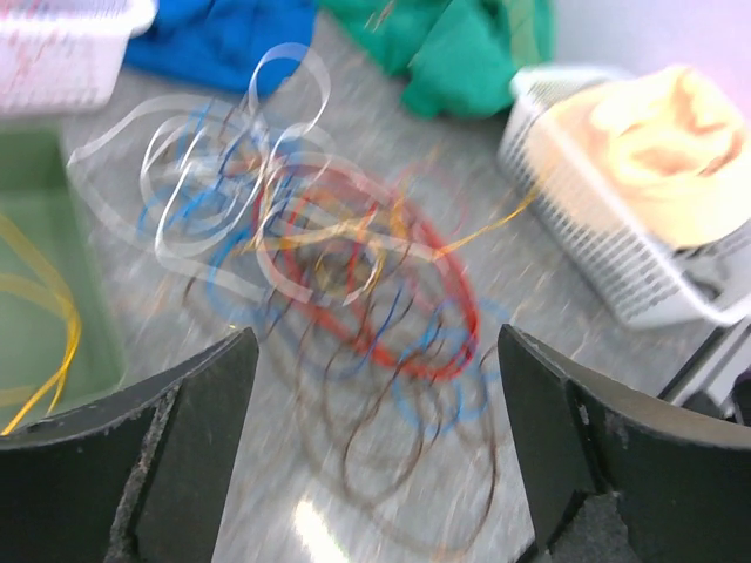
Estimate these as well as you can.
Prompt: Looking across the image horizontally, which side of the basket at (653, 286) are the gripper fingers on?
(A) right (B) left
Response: B

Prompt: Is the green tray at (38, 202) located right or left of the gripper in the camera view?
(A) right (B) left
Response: B

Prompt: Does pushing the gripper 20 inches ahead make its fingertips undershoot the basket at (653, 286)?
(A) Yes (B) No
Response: B

